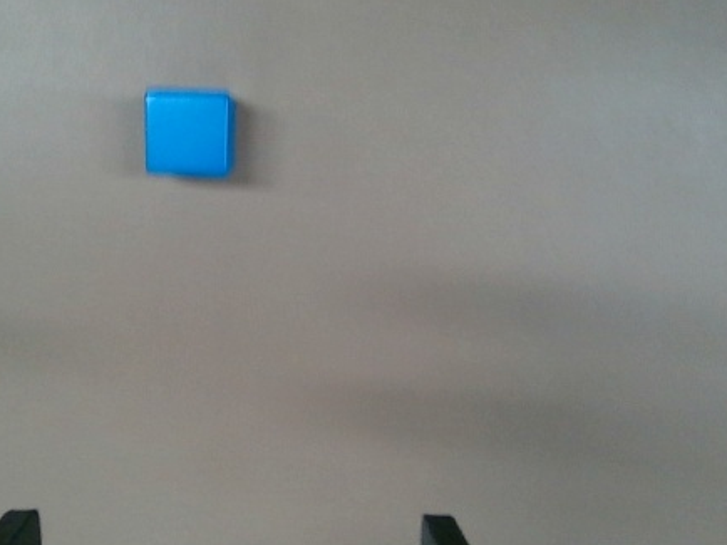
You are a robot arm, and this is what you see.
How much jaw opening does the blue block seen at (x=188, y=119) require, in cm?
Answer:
It's about 5.2 centimeters across.
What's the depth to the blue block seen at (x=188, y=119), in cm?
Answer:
About 38.2 centimeters from the camera.
